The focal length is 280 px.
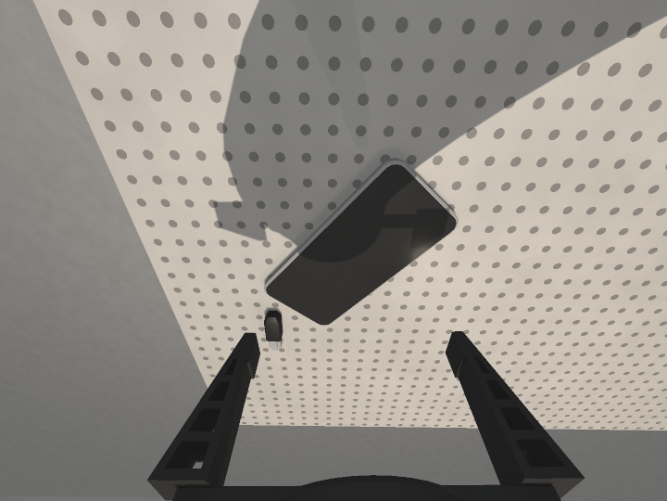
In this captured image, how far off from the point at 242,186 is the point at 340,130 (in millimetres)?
76

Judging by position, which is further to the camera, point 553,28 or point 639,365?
point 639,365

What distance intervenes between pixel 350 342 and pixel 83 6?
0.30 meters

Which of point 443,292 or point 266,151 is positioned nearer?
point 266,151

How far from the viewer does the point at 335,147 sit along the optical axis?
17.6 cm

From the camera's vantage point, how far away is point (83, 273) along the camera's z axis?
4.657ft

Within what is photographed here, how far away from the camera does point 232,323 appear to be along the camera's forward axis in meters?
0.27

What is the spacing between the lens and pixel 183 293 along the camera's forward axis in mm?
249

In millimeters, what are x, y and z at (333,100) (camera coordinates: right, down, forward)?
(0, -86, 161)

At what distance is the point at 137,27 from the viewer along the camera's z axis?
142 mm

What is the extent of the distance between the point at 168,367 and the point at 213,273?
209.4 cm

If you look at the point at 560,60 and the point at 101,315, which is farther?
the point at 101,315

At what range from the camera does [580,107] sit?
0.533 ft

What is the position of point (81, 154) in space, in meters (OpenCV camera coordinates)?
(-0.962, -0.367, 1.077)

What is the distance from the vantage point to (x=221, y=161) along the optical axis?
18.2cm

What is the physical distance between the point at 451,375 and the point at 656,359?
8.45 inches

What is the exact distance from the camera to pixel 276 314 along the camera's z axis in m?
0.25
